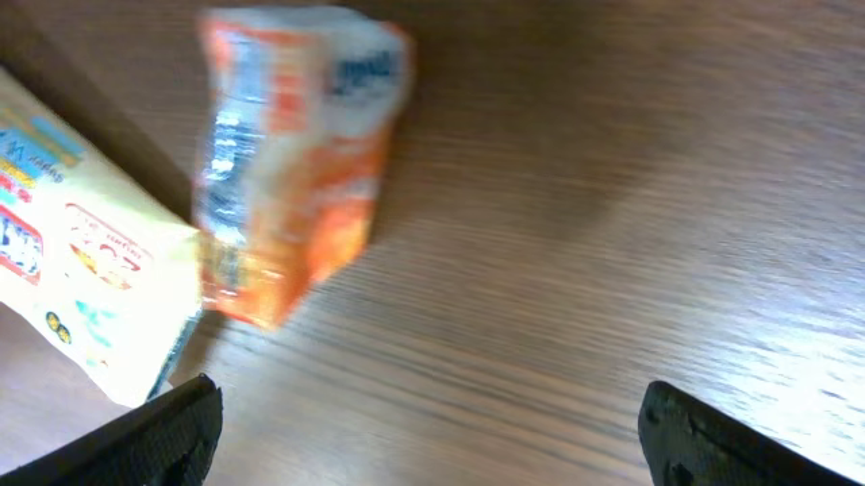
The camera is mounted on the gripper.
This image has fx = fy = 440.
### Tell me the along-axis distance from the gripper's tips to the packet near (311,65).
~0.8 inches

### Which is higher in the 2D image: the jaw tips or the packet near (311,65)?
the packet near (311,65)

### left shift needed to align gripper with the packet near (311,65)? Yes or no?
yes

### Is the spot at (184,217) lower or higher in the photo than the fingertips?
higher

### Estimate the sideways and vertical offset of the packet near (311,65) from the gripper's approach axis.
0.9 inches to the left, 2.6 inches up

